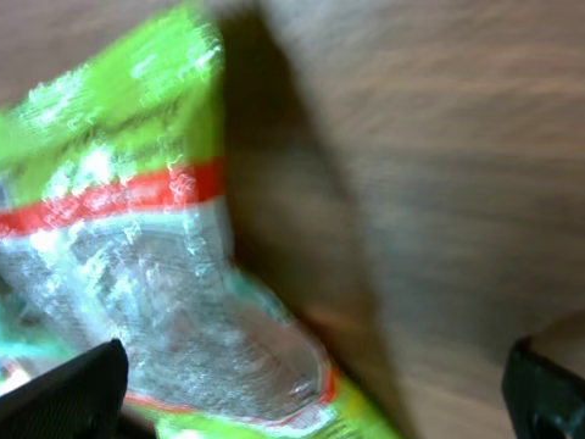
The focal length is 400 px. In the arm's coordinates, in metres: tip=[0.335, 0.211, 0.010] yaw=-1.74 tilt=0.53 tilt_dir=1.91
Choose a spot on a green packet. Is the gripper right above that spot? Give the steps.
Green packet: pixel (78, 188)
Going straight down, the gripper lands at: (354, 296)
Offset right in the picture ≈ -0.063 m
Offset up in the picture ≈ 0.032 m
Picture right, in the arm's axes = (cos(yaw), sin(yaw)) = (cos(-1.74), sin(-1.74)) = (-0.168, -0.986)
Picture up, in the arm's axes = (-sin(yaw), cos(yaw)) = (0.986, -0.168)
Move = offset right * picture right + offset up * picture up = -0.063 * (-0.168, -0.986) + 0.032 * (0.986, -0.168) = (0.042, 0.057) m
Target = tip + move = (0.335, 0.211) + (0.042, 0.057) = (0.377, 0.268) m
Length of the move = sqrt(0.042^2 + 0.057^2) = 0.071 m
Lined up (within 0.02 m)? 0.071 >= 0.02, so no
